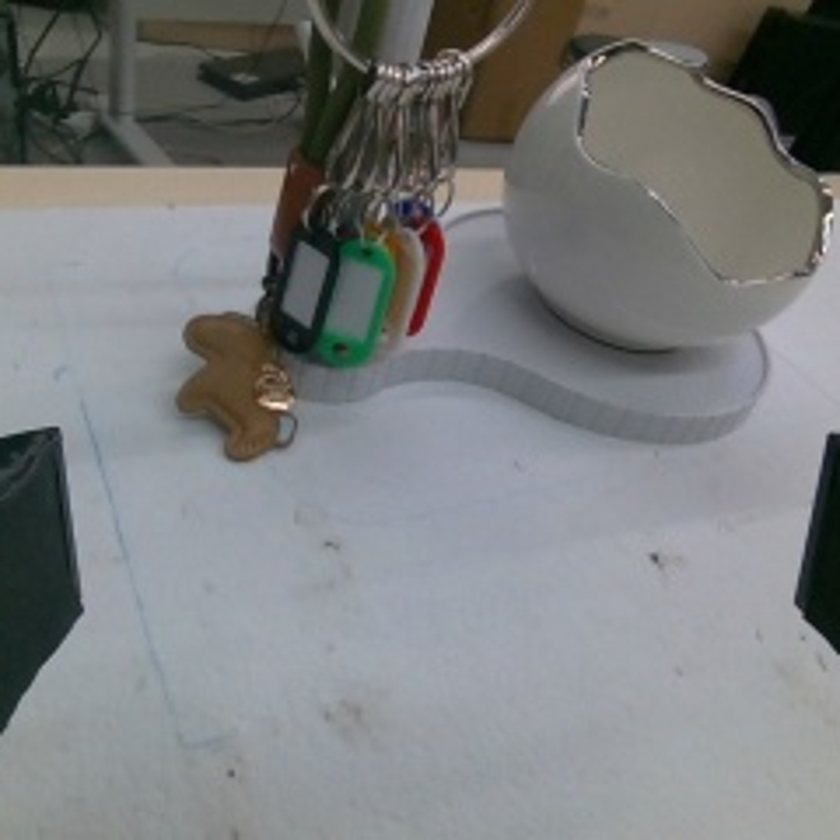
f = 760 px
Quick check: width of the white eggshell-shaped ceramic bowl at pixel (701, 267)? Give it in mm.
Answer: about 126mm
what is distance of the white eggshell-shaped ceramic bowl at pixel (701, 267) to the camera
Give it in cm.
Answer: about 27.3cm
